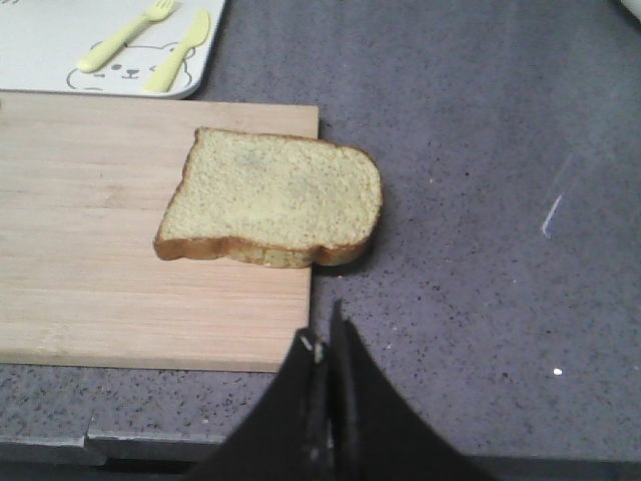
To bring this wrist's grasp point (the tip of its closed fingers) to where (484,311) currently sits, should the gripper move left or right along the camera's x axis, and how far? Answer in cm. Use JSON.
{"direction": "right", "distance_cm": 10.5}

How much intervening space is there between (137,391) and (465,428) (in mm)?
184

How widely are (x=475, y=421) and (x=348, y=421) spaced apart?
0.23 metres

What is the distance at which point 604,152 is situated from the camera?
1.398 feet

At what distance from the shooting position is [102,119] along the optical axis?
0.41m

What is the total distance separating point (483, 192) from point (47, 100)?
1.213ft

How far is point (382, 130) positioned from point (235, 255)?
192mm

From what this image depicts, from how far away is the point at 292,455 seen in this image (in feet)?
0.22

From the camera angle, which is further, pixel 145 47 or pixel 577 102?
pixel 145 47

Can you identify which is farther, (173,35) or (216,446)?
(173,35)

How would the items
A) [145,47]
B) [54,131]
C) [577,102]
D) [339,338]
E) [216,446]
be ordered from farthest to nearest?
[145,47] > [577,102] > [54,131] > [216,446] > [339,338]

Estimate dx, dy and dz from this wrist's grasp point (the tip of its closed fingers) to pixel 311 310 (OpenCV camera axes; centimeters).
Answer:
(-0.7, 2.1, 20.3)

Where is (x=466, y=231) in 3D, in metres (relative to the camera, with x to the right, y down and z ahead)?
(0.110, 0.002, 0.364)

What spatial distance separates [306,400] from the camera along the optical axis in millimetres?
81

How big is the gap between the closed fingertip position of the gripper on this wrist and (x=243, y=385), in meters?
0.18

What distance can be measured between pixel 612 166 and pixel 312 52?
0.30 meters

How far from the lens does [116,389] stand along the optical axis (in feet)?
0.93

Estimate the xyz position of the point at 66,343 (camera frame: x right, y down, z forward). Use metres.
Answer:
(-0.142, 0.065, 0.282)

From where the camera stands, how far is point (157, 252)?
1.031 ft

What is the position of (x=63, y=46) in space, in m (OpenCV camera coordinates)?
(-0.256, -0.184, 0.503)

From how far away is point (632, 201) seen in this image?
38.9cm

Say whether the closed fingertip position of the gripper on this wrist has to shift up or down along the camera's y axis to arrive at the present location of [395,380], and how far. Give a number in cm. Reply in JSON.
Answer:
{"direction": "down", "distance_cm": 5.7}

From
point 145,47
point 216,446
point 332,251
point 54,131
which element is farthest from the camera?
point 145,47

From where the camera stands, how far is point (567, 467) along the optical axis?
0.27 meters

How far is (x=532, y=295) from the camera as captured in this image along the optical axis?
1.083 feet

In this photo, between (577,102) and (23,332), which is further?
(577,102)

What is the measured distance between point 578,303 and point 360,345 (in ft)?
0.92
